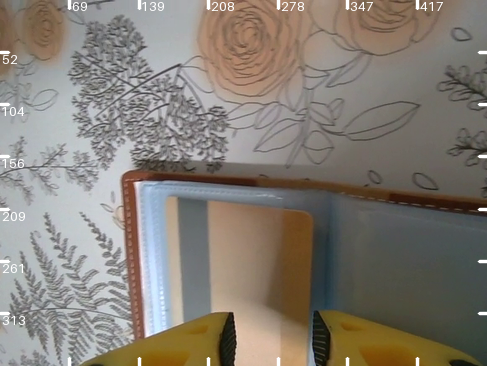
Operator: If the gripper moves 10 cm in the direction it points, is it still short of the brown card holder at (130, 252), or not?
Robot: No.
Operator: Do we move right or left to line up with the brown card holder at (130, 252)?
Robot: left
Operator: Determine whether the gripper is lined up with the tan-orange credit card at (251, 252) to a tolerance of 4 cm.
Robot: Yes.
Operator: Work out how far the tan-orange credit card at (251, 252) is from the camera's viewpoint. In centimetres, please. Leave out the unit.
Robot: 10
